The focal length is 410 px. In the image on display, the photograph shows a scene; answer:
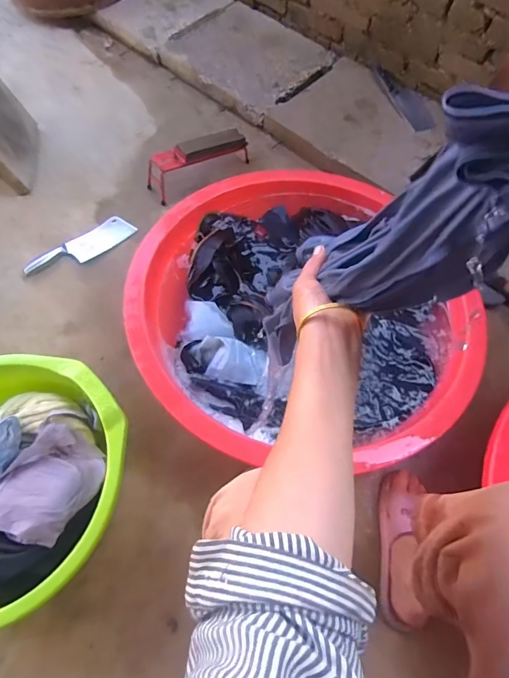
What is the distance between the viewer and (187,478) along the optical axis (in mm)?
795

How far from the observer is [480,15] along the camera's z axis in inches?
42.22

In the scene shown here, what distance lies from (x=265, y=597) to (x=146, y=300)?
64.6cm

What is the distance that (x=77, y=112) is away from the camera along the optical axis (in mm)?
1338

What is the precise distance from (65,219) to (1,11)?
122.8cm

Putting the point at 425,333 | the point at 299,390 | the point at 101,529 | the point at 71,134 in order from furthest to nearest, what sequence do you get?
the point at 71,134
the point at 425,333
the point at 101,529
the point at 299,390

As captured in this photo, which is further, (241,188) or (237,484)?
(241,188)

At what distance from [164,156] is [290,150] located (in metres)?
0.416

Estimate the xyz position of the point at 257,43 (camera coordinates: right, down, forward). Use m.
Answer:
(0.011, -1.086, 1.495)

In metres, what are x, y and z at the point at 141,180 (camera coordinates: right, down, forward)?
(-0.335, -0.470, 1.207)

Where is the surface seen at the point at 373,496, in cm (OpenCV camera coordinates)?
(22.9, 30.5, 78.8)

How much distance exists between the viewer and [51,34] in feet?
5.239

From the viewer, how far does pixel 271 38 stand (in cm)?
150.0

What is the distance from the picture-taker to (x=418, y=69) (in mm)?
1270

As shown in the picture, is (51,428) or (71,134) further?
(71,134)

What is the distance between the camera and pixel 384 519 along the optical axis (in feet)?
2.446

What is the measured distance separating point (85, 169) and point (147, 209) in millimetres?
249

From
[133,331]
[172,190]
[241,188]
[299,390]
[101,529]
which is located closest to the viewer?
[299,390]

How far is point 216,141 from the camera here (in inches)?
44.65

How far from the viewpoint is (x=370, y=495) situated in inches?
31.11

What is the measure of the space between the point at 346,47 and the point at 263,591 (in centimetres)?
164.9

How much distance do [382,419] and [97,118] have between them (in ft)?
4.216

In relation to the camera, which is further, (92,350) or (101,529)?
(92,350)
